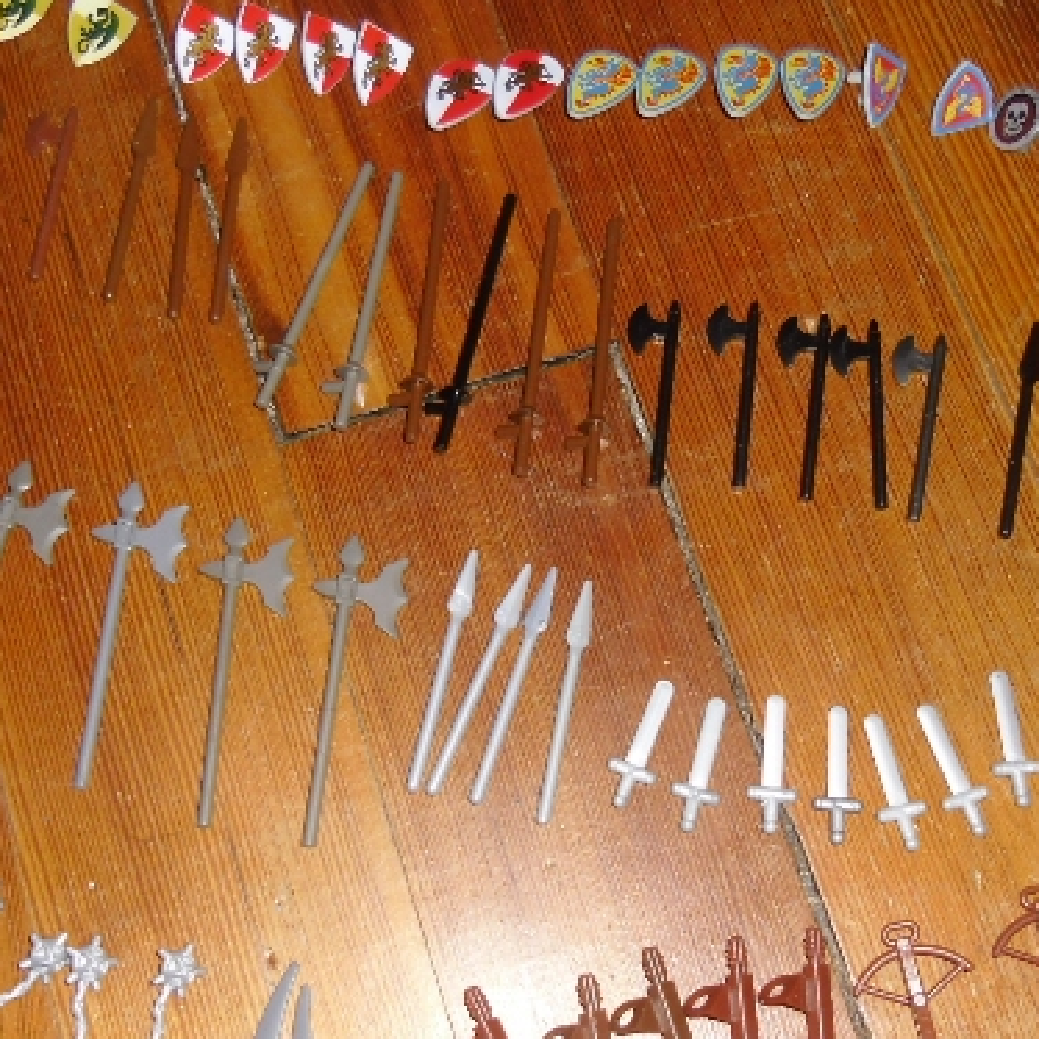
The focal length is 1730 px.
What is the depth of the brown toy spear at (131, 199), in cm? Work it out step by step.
Endpoints: (152, 99), (112, 300)
Real span: about 5.1 cm
Span in pixels = sqrt((152 - 112)^2 + (300 - 99)^2) = 205 px
Distance = focal length * real span / span in pixels = 1730 * 5.1 / 205 = 43.0 cm
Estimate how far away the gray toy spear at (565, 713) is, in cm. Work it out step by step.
Endpoints: (588, 580), (547, 823)
Real span: about 5.5 cm
Span in pixels = sqrt((588 - 547)^2 + (823 - 580)^2) = 246 px
Distance = focal length * real span / span in pixels = 1730 * 5.5 / 246 = 38.7 cm
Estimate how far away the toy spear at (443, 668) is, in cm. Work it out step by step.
Endpoints: (473, 550), (417, 792)
Real span: about 5.6 cm
Span in pixels = sqrt((473 - 417)^2 + (792 - 550)^2) = 248 px
Distance = focal length * real span / span in pixels = 1730 * 5.6 / 248 = 39.1 cm
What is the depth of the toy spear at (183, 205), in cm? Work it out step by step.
Endpoints: (191, 116), (177, 316)
Real span: about 5.0 cm
Span in pixels = sqrt((191 - 177)^2 + (316 - 116)^2) = 200 px
Distance = focal length * real span / span in pixels = 1730 * 5.0 / 200 = 43.2 cm
